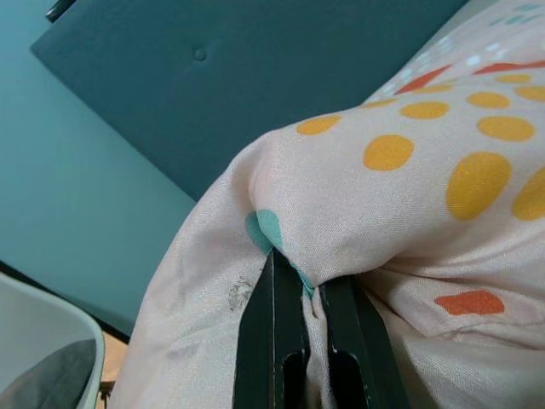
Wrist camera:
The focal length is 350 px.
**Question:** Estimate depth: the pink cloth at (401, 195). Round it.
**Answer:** 3 inches

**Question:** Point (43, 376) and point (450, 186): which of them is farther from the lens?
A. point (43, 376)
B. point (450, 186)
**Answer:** A.

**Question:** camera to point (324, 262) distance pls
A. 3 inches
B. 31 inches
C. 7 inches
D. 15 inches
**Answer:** A.

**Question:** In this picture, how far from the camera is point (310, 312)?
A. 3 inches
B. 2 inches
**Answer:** A.

